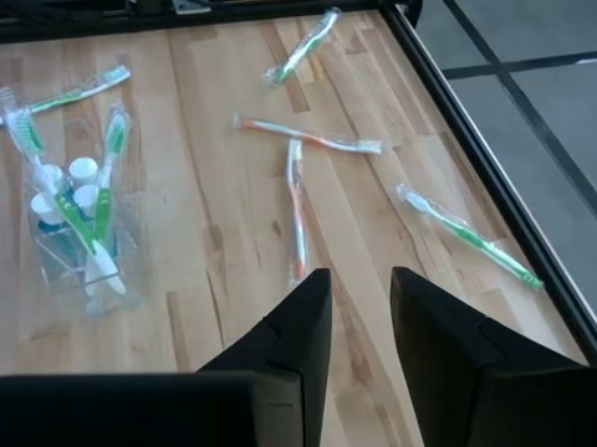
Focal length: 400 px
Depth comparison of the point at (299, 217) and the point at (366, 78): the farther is the point at (366, 78).
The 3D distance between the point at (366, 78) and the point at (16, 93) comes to 46.1 cm.
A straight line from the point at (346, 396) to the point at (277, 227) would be 19.2 cm long.
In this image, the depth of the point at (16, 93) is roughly 53.4 cm.
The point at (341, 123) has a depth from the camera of 54.7 cm.
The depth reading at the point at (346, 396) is 38.2 cm.
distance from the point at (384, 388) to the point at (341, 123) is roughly 33.6 cm
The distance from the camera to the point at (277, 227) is 46.4 cm.
